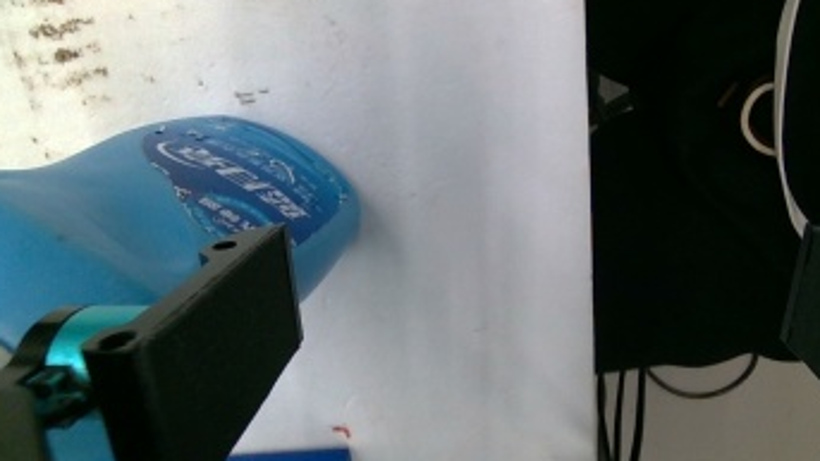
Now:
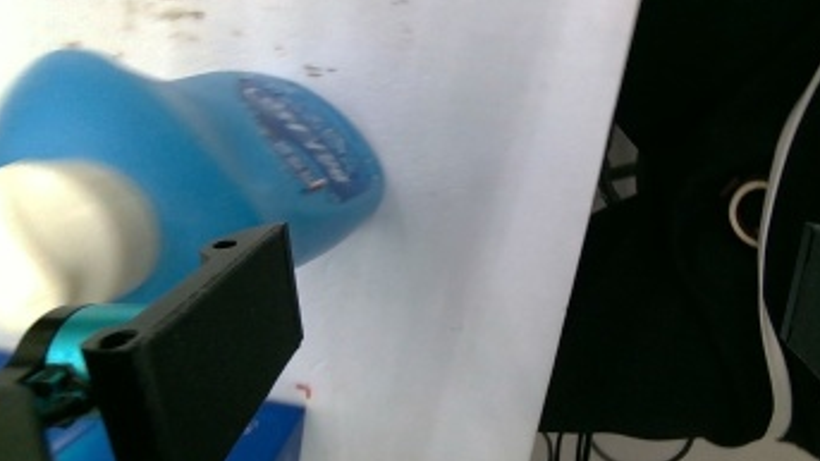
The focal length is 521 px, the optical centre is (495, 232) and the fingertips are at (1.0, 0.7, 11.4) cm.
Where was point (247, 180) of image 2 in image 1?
[156, 261]
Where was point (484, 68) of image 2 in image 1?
[429, 40]
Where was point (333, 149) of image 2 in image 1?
[281, 182]
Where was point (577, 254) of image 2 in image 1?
[588, 215]
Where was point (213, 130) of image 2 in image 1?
[103, 213]
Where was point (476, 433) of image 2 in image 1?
[533, 427]
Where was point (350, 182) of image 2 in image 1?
[310, 213]
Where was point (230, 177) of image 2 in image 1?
[123, 274]
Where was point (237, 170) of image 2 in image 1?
[136, 256]
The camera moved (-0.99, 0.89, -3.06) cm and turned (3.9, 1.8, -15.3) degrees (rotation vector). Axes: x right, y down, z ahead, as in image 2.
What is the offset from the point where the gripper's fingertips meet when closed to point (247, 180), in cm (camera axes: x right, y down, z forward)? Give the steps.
Same point in image 1: (156, 261)
Lens distortion: small
Corrected for the turn = (156, 261) rotated by (-3.9, -1.8, 15.3) degrees = (132, 202)
Disparity in x = 132 - 247 = -115 px
Pixels from centre = 132 - 495 = -363 px
Depth = (focal length * move right - pixels from centre * move ahead) / disparity = (521 * (-0.99) - (-363) * (-3.06)) / (-115) = (-515.79 - 1110.78) / (-115) = -1626.57 / (-115) = 14.1 cm
Right of the camera = (x - centre x) * depth / focal length = (247 - 495) * 14.1 / 521 = -6.7 cm
Down from the camera = (y - centre y) * depth / focal length = (180 - 232) * 14.1 / 521 = -1.4 cm
From the fingertips = (right, down, depth) - fingertips = (-6.7, -1.4, 14.1) - (1.0, 0.7, 11.4) = (-7.7, -2.1, 2.7) cm
If I closed now, would that point be between the fingertips? no
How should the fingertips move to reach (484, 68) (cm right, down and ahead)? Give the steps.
Same point in image 1: (429, 40)
Lens distortion: small
Corrected for the turn = (429, 40) rotated by (-3.9, -1.8, 15.3) degrees = (462, 66)
Disparity in x = 462 - 484 = -22 px
Pixels from centre = 462 - 495 = -33 px
Depth = (focal length * move right - pixels from centre * move ahead) / disparity = (521 * (-0.99) - (-33) * (-3.06)) / (-22) = (-515.79 - 100.98) / (-22) = -616.77 / (-22) = 28.0 cm
Right of the camera = (x - centre x) * depth / focal length = (484 - 495) * 28.0 / 521 = -0.6 cm
Down from the camera = (y - centre y) * depth / focal length = (68 - 232) * 28.0 / 521 = -8.8 cm
From the fingertips = (right, down, depth) - fingertips = (-0.6, -8.8, 28.0) - (1.0, 0.7, 11.4) = (-1.6, -9.5, 16.6) cm
If I closed now, would that point be between the fingertips? no
